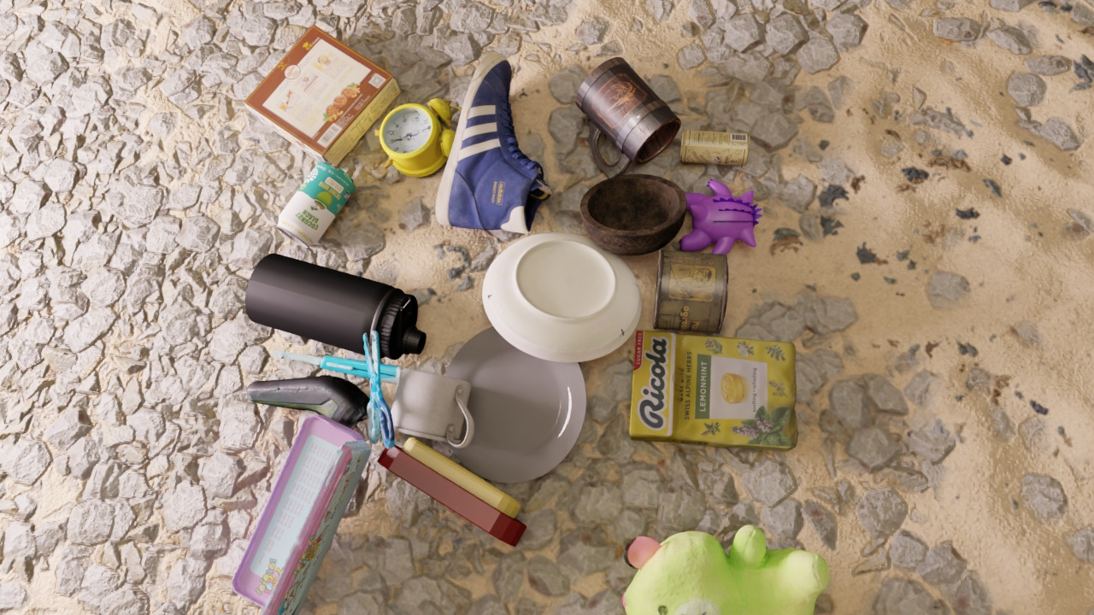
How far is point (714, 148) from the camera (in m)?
0.930
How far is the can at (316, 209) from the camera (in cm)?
96.9
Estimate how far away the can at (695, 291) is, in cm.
87.2
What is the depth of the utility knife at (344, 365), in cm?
92.6
